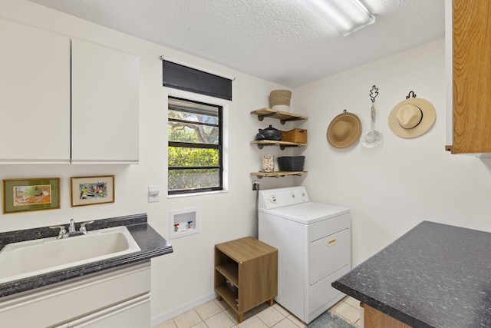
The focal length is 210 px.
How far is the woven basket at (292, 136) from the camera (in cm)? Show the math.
Edges: (282, 133), (307, 137)
Actual size ≈ 32.2 cm
Apparent size = sqrt((307 - 282)^2 + (137 - 133)^2) = 25 px
Depth = focal length * actual size / apparent size = 210 * 32.2 / 25 = 270.5 cm
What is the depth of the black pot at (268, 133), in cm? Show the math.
Edges: (255, 135), (282, 136)
Actual size ≈ 31.5 cm
Apparent size = sqrt((282 - 255)^2 + (136 - 135)^2) = 27 px
Depth = focal length * actual size / apparent size = 210 * 31.5 / 27 = 245.0 cm
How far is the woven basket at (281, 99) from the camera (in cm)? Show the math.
Edges: (268, 98), (291, 98)
Actual size ≈ 27.5 cm
Apparent size = 291 - 268 = 23 px
Depth = focal length * actual size / apparent size = 210 * 27.5 / 23 = 251.1 cm
